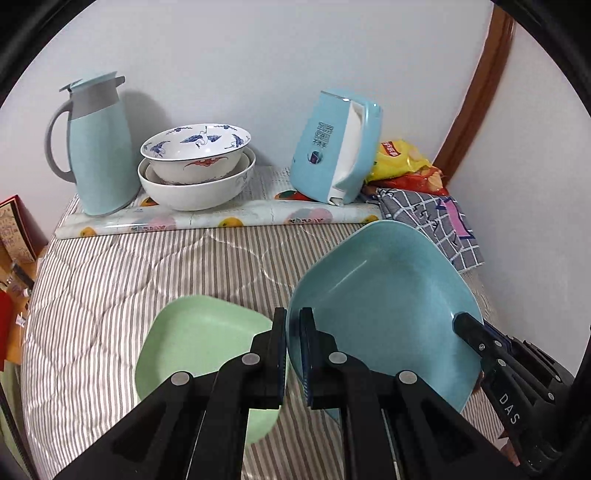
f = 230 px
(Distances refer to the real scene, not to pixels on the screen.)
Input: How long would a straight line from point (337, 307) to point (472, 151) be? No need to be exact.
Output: approx. 689 millimetres
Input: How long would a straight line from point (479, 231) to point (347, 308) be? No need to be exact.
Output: approx. 621 millimetres
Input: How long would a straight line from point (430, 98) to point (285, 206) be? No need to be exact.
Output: approx. 498 millimetres
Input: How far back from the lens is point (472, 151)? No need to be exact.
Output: approx. 458 millimetres
